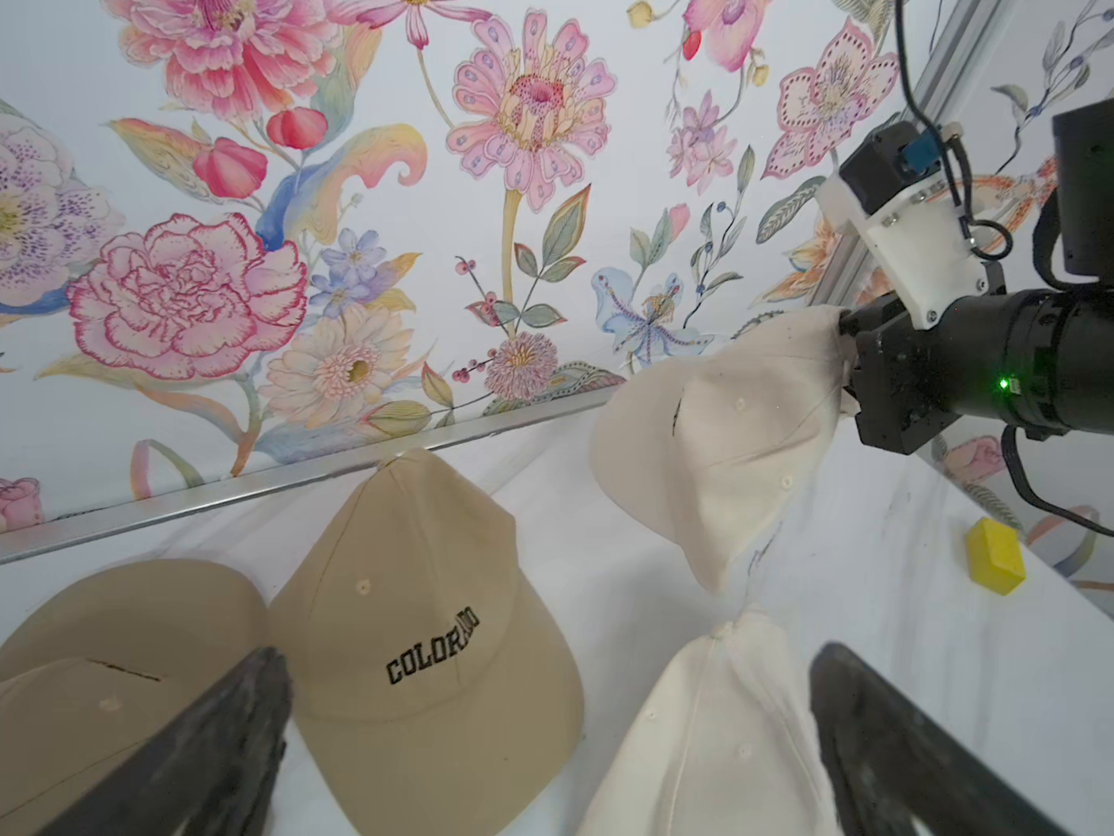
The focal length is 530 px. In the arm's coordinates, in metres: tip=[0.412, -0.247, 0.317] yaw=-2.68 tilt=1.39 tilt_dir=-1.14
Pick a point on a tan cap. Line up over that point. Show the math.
Tan cap: at (436, 678)
Spot straight below the gripper: below the image
Offset right in the image ≈ -0.034 m
Offset up in the image ≈ 0.113 m
Image right, in the arm's axes = (cos(yaw), sin(yaw)) = (cos(-2.68), sin(-2.68)) = (-0.895, -0.445)
Image up, in the arm's axes = (-sin(yaw), cos(yaw)) = (0.445, -0.895)
Move = offset right × image right + offset up × image up = -0.034 × (-0.895, -0.445) + 0.113 × (0.445, -0.895) = (0.081, -0.086) m
Target = tip + move = (0.412, -0.247) + (0.081, -0.086) = (0.493, -0.333) m
Length of the move = √(0.081² + (-0.086)²) = 0.118 m
Already lined up (within 0.02 m)? 0.118 ≥ 0.02, so no
